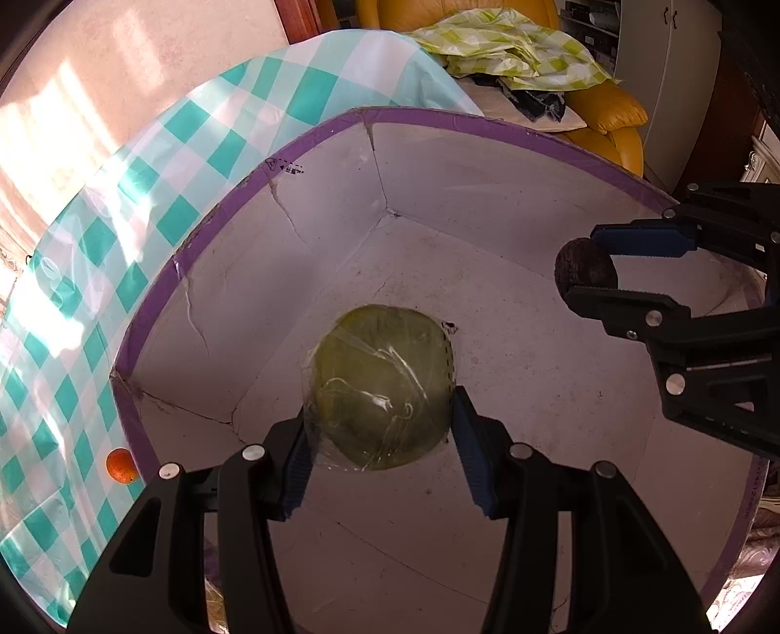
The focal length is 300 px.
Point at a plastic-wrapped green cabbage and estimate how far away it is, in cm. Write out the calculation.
Pixel: (383, 370)
Edges: (375, 469), (386, 306)
Size in pixels = sqrt((386 - 375)**2 + (469 - 306)**2) = 163 px
Actual size ~ 5.8 cm
Depth = focal length * actual size / size in pixels = 300 * 5.8 / 163 = 10.7 cm
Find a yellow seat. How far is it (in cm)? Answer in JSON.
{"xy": [618, 146], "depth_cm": 57.4}
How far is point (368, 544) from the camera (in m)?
0.15
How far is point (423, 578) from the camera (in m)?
0.14
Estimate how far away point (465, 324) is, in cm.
21.5
